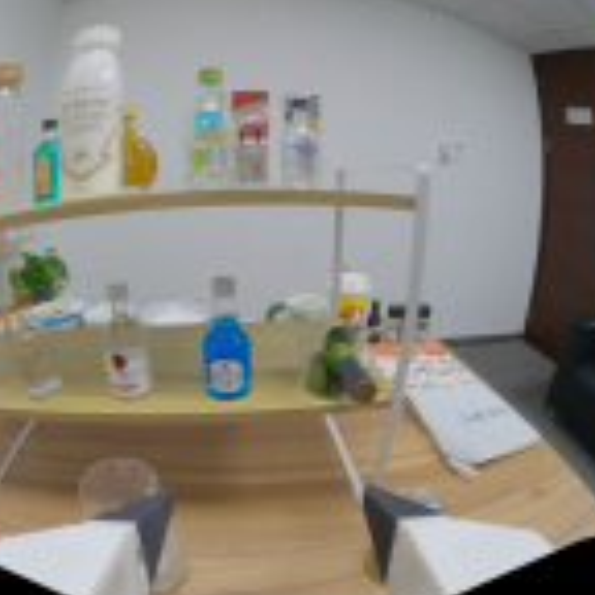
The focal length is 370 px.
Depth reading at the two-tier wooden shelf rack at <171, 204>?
The depth is 0.22 m.
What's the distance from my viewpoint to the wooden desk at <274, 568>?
Maybe 0.27 m.
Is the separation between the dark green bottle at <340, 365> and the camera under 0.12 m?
Nope.
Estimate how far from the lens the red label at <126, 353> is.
Close to 0.26 m.
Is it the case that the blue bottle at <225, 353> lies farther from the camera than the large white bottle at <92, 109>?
Yep.
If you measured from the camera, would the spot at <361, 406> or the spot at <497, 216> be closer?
The spot at <361, 406> is closest.
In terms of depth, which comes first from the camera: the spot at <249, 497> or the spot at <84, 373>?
Looks like the spot at <84, 373>.
